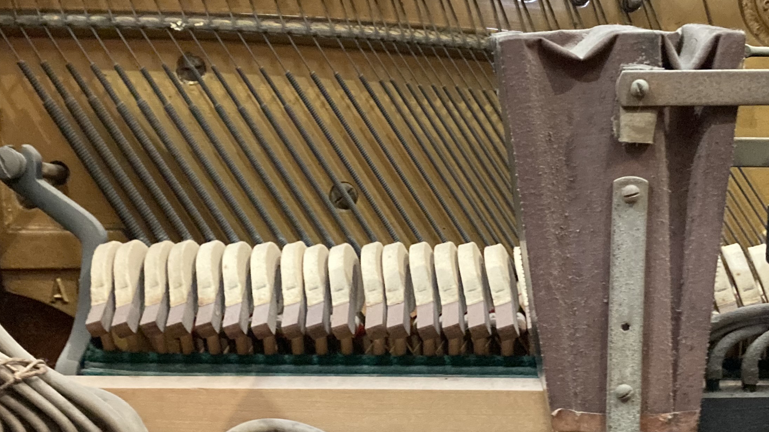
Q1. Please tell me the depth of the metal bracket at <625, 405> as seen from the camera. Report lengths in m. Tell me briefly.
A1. The metal bracket at <625, 405> sits 0.64 m from the camera.

